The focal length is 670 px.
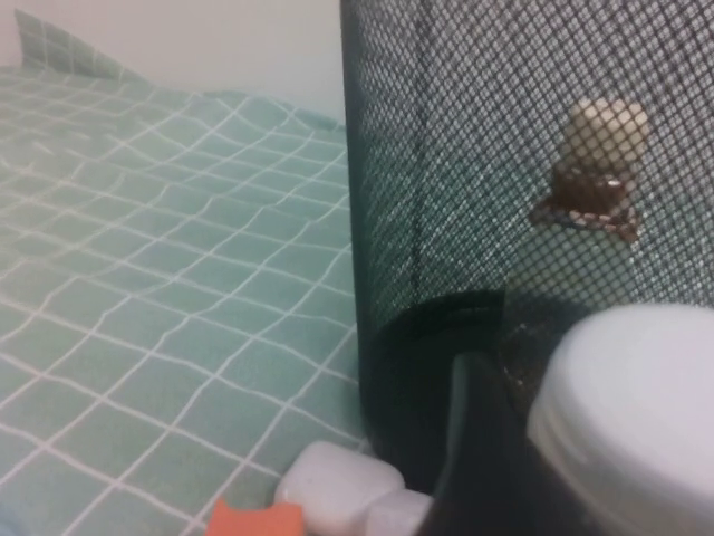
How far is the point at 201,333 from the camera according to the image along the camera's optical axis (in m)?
0.421

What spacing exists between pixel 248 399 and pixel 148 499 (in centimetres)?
7.3

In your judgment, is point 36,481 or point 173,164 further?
point 173,164

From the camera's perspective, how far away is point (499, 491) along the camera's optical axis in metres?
0.078

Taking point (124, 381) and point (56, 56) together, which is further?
point (56, 56)

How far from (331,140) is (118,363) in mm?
360

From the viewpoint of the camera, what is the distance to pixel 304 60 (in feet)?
2.203

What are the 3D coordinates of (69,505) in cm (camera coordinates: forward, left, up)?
(33.3, 13.9, -10.9)

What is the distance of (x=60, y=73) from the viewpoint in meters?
0.817

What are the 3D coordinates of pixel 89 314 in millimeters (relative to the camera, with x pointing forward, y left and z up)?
(438, 170, -21)

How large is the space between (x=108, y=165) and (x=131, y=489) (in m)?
0.377

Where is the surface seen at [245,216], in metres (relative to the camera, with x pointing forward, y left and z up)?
(0.552, 0.089, 0.054)

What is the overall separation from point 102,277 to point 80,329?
0.057m

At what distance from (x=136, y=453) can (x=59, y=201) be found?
0.984 ft

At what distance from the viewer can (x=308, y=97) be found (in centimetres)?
68.9

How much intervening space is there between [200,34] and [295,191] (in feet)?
0.782

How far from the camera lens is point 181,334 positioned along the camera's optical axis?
0.422m

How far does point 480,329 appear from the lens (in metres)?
0.356

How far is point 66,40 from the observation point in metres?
0.793

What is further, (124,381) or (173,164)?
(173,164)

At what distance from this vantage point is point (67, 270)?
48.0cm
